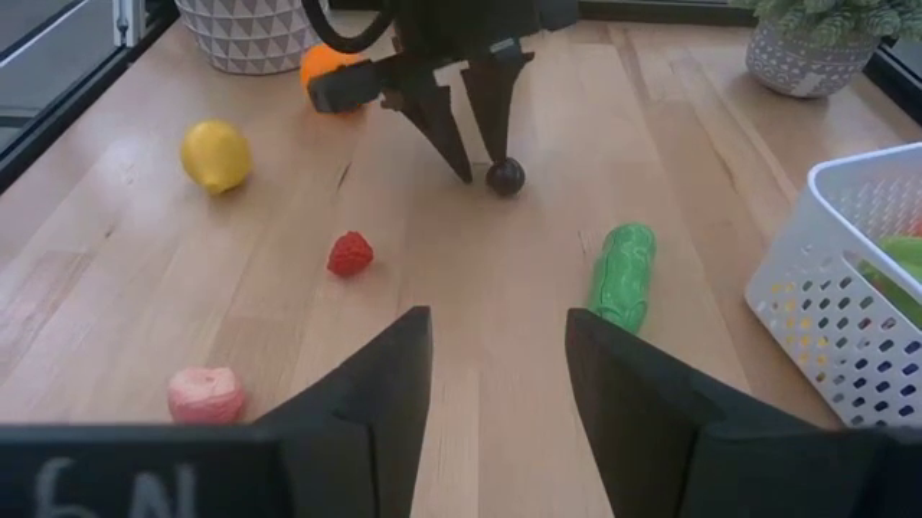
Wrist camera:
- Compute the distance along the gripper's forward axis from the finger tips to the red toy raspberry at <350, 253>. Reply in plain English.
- 16.0 centimetres ahead.
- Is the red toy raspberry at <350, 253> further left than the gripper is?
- Yes.
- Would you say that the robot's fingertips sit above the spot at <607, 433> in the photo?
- Yes.
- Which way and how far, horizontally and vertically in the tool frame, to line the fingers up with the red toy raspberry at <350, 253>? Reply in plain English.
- The gripper should go 7.4 centimetres left and 4.0 centimetres down.
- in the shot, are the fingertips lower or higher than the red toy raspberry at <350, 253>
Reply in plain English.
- In the shot, the fingertips appear lower than the red toy raspberry at <350, 253>.
